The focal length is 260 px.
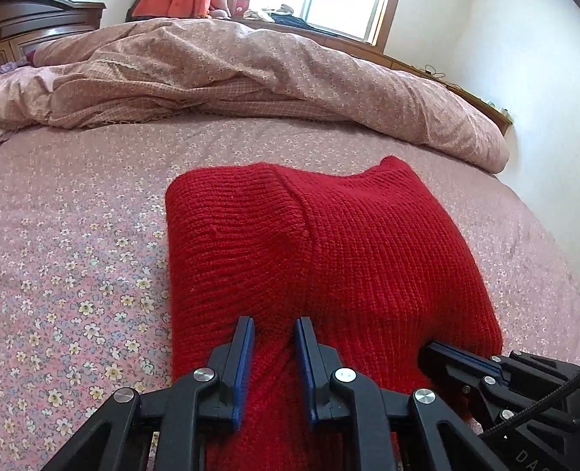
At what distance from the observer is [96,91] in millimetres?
328

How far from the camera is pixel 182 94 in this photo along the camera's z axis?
1.265ft

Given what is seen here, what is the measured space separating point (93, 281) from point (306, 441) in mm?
179

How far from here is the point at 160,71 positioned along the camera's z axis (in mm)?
364

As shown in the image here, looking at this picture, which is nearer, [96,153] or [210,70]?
[96,153]

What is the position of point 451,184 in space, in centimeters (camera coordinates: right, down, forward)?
(33.7, -11.2, 46.8)

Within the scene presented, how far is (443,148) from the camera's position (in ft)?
1.978

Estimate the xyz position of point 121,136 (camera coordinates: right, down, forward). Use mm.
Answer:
(-264, -166, 338)

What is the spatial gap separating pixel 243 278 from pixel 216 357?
0.040m

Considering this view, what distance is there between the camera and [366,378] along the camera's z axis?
0.235 ft

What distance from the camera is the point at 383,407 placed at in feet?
0.193

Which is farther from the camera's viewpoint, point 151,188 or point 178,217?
point 151,188

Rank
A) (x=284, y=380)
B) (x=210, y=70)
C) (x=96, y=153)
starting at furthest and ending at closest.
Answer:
(x=210, y=70), (x=96, y=153), (x=284, y=380)

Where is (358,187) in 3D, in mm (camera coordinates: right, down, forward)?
(52, -37, 193)

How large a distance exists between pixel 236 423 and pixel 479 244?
1.308 feet

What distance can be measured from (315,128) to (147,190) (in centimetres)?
34.7

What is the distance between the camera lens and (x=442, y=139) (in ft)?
1.912

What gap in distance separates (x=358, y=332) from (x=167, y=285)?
133 mm

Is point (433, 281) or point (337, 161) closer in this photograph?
point (433, 281)

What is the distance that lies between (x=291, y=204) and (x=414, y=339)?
0.319 feet

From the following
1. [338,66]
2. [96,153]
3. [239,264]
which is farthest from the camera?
[338,66]

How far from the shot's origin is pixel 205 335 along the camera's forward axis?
100 mm

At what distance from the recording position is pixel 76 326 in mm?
125
